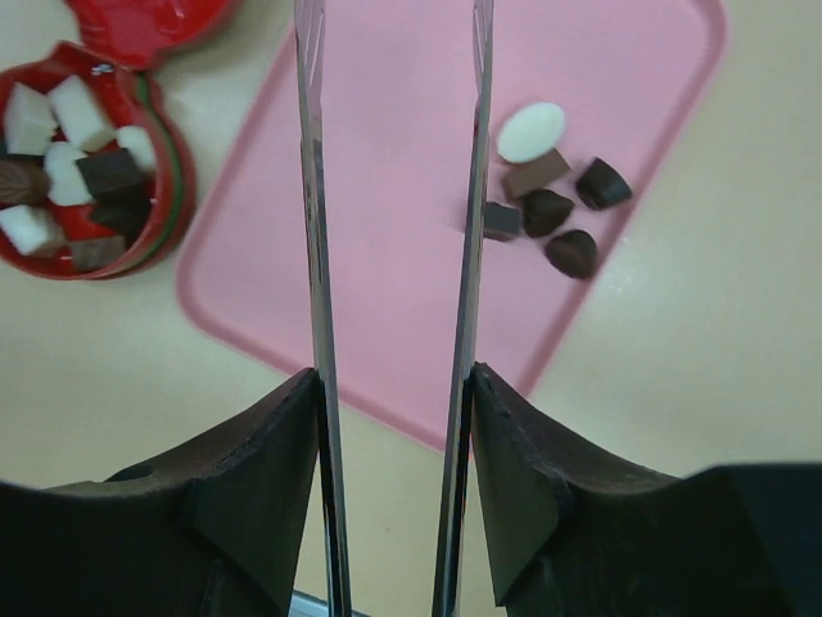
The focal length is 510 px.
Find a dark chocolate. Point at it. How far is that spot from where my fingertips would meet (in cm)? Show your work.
Where the fingertips would meet: pixel (395, 378), depth ≈ 14.9 cm
Dark chocolate: pixel (546, 208), depth ≈ 27.7 cm
Ahead = object depth − fingertip depth = 27.7 − 14.9 = 12.8 cm
Right of the fingertips ≈ 7.8 cm
Down from the fingertips ≈ -7.6 cm
Total distance = √(ahead² + right² + down²) = √(12.8² + 7.8² + (-7.6)²) = 16.8 cm
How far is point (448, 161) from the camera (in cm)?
29.4
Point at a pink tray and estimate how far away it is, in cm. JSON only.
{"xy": [629, 64], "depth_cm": 28.9}
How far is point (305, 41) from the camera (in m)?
0.284
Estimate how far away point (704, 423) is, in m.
0.318
